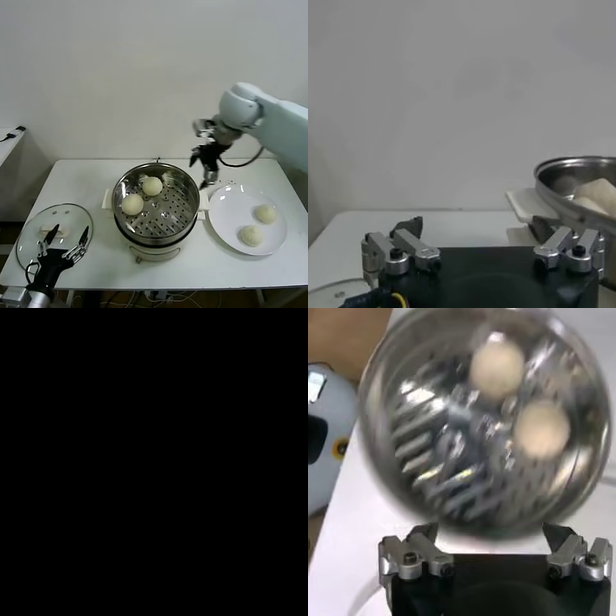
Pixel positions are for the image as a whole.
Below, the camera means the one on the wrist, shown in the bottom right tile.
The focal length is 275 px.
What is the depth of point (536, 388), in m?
0.398
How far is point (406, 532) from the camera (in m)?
0.489
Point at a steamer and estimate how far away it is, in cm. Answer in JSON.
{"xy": [425, 467], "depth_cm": 36.0}
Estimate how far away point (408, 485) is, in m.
0.354
